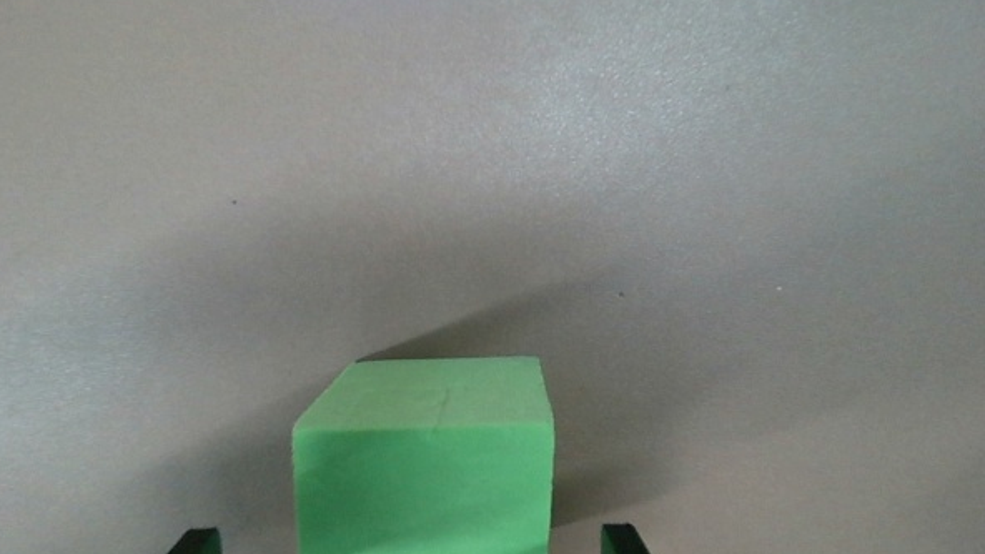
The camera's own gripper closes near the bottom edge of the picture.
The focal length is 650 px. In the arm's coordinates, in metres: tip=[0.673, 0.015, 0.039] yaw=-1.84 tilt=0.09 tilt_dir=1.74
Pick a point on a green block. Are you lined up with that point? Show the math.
Green block: pixel (421, 456)
Spot straight below the gripper: (414, 534)
Gap right in the picture: about 0.005 m
Gap up in the picture: about 0.027 m
Picture right, in the arm's axes = (cos(yaw), sin(yaw)) = (cos(-1.84), sin(-1.84)) = (-0.266, -0.964)
Picture up, in the arm's axes = (-sin(yaw), cos(yaw)) = (0.964, -0.266)
Move = gap right * picture right + gap up * picture up = 0.005 * (-0.266, -0.964) + 0.027 * (0.964, -0.266) = (0.025, -0.012) m
Target = tip + move = (0.673, 0.015) + (0.025, -0.012) = (0.698, 0.003) m
Length of the move = sqrt(0.025^2 + (-0.012)^2) = 0.028 m
Lined up (within 0.02 m)? 0.028 >= 0.02, so no
